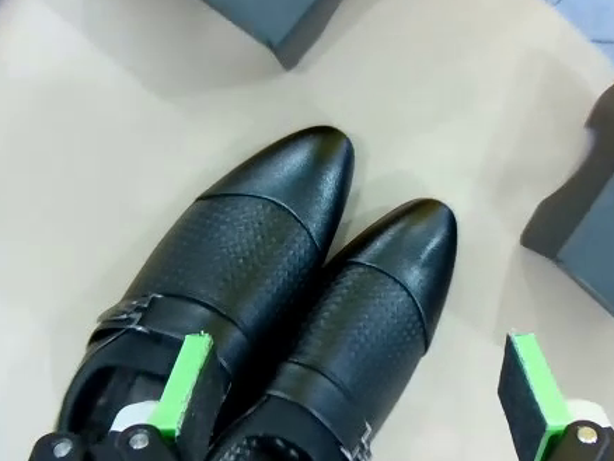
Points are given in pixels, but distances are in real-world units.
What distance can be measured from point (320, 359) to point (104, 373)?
0.353 ft

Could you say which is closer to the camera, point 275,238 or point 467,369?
point 275,238

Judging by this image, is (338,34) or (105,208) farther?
(338,34)

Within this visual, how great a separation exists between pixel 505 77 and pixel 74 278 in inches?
13.46

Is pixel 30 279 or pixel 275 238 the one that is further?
pixel 30 279

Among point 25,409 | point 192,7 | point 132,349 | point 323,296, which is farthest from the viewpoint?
point 192,7

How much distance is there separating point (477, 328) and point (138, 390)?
0.22 m

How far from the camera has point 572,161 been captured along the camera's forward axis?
0.35 metres

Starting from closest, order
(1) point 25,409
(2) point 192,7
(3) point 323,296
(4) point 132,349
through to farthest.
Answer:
(4) point 132,349 → (3) point 323,296 → (1) point 25,409 → (2) point 192,7

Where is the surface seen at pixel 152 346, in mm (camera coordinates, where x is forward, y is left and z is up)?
(234, 75, -56)

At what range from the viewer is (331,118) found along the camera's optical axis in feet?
1.12

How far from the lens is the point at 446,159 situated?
345mm

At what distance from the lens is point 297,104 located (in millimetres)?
339

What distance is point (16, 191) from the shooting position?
1.033ft

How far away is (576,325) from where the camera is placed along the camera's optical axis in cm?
34.0

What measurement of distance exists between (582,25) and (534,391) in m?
1.62

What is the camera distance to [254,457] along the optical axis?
0.22 meters

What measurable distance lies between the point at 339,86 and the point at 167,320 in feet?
0.65

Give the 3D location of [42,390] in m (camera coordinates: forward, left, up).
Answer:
(0.303, 0.180, -0.109)

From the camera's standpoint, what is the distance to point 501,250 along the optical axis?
34.1cm

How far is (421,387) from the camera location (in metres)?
0.33

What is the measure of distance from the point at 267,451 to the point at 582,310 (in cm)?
25.9

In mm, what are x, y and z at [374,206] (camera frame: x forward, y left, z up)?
(336, -45, 16)
